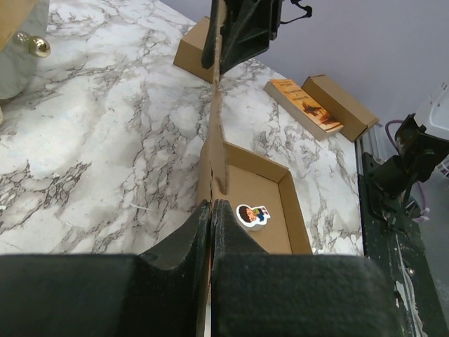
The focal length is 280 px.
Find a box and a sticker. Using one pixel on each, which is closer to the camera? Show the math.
Box: at (356, 119), depth ~ 61.3 cm
Sticker: at (253, 217), depth ~ 32.1 cm
Depths: 32.1 < 61.3
Closer to the camera: sticker
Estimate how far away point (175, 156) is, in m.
0.369
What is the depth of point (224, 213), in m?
0.121
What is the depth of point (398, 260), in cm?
42.2
